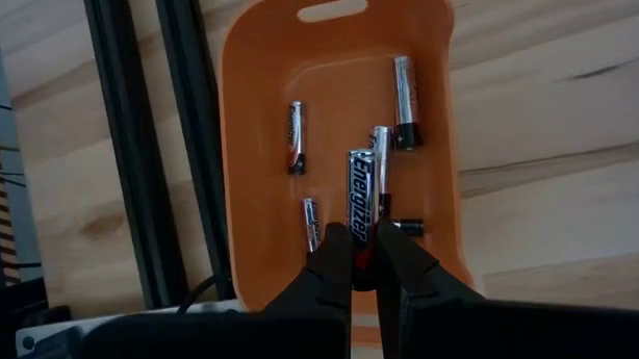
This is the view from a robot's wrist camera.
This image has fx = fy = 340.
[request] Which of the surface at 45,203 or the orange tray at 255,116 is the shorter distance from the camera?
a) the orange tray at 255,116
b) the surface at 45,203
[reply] a)
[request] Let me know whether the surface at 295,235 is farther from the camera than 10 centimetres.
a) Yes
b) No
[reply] a)
